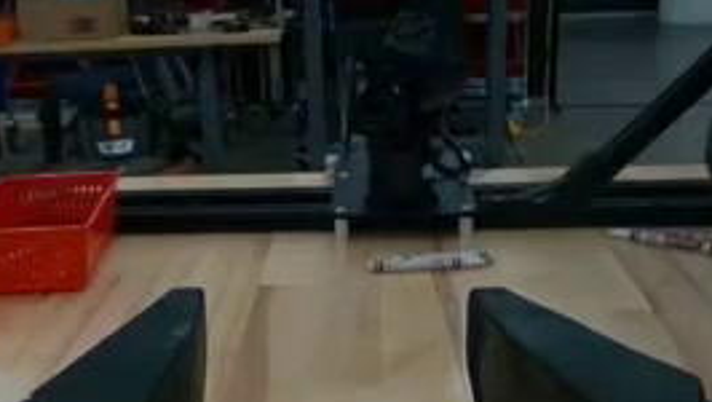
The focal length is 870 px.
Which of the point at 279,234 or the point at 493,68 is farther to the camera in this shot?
the point at 493,68

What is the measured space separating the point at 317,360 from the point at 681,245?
342 millimetres

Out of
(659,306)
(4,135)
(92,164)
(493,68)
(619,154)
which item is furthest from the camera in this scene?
(4,135)

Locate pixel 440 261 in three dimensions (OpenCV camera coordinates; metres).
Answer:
(0.064, 0.047, 0.692)

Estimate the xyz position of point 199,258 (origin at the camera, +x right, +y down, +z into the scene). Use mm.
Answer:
(-132, 48, 718)

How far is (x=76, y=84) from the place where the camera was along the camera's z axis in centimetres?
271.2

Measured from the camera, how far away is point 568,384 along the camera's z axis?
82mm

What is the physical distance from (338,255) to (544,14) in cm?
315.0

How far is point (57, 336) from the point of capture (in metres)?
0.587

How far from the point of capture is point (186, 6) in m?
3.097

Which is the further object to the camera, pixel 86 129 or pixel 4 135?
pixel 4 135

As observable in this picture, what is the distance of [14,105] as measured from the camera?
3.041 metres

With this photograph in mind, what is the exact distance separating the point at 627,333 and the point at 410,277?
0.540 ft

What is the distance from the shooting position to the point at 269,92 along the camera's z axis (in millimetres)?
3314

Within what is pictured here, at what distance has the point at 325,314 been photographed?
61.3 centimetres

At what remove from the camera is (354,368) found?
1.777ft

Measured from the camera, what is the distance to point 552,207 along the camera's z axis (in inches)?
30.34

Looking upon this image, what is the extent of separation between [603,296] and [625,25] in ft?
14.618

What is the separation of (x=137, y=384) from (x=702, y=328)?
1.866ft

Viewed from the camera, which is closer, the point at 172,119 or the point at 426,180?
the point at 426,180

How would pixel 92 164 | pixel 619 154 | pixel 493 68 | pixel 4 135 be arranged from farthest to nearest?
pixel 4 135, pixel 493 68, pixel 92 164, pixel 619 154

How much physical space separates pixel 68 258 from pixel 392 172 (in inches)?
11.28

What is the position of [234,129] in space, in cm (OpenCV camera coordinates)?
(-46.3, -26.7, 322.6)
